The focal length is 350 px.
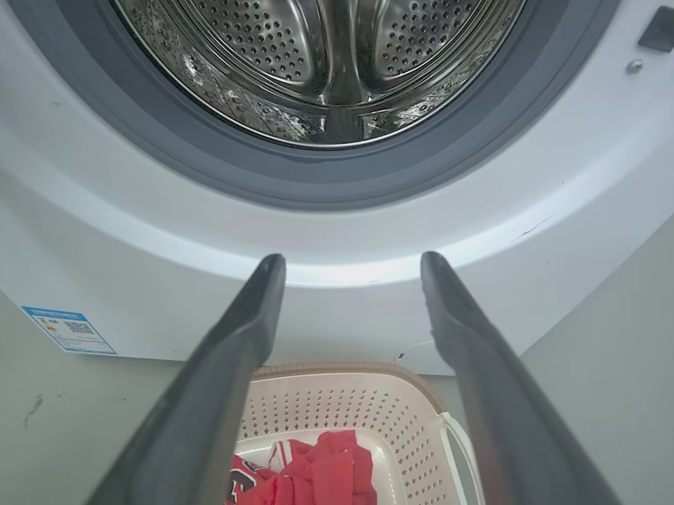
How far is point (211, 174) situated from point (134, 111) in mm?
64

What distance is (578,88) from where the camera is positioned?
206 millimetres

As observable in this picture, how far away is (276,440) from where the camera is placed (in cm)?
44.1

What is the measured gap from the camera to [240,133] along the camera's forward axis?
0.328 metres

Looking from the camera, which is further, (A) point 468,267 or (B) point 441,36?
(B) point 441,36

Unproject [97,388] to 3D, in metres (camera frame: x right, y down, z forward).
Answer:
(-0.321, 0.182, 0.480)

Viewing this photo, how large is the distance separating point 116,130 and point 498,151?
0.275 metres

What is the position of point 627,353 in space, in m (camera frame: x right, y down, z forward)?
(0.523, 0.184, 0.583)

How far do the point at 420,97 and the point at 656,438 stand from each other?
0.644 meters

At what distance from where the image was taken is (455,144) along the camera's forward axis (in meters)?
0.242

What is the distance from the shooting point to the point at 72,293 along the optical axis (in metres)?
0.368

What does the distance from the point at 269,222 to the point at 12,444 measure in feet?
1.454

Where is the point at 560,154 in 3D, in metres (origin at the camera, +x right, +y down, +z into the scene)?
(0.164, -0.072, 0.241)

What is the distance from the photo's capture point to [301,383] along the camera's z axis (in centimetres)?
37.7

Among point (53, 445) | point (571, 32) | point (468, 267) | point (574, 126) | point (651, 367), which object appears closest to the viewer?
point (571, 32)

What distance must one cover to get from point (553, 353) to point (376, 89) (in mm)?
551

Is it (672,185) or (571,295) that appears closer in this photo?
(672,185)

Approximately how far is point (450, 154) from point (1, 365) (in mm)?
638

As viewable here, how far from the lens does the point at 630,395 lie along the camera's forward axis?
0.530 meters

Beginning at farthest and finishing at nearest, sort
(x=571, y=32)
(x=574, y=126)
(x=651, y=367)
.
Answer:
(x=651, y=367)
(x=574, y=126)
(x=571, y=32)

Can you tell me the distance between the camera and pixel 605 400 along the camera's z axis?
1.707 feet

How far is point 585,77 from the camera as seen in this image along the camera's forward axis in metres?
0.200
